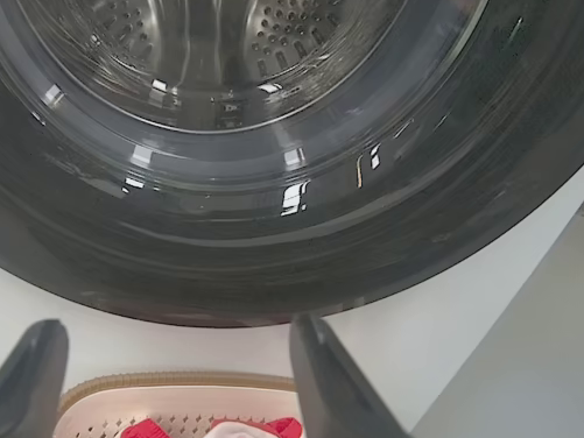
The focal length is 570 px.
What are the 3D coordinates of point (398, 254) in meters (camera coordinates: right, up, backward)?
(0.073, -0.026, -0.423)

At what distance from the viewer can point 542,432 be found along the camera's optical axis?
80.1 cm

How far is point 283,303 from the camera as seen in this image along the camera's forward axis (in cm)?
41.8

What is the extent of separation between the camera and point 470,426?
75.2cm

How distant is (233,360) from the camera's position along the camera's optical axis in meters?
0.492

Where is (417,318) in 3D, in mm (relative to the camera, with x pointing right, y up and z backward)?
(101, -82, -485)

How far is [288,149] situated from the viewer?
0.420 meters

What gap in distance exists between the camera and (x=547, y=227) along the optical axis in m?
0.445

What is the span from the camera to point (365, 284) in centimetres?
42.7

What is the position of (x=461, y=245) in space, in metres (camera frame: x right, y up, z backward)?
(0.115, -0.019, -0.422)

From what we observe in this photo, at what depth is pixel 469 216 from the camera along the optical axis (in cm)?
41.8

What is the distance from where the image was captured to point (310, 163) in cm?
41.9
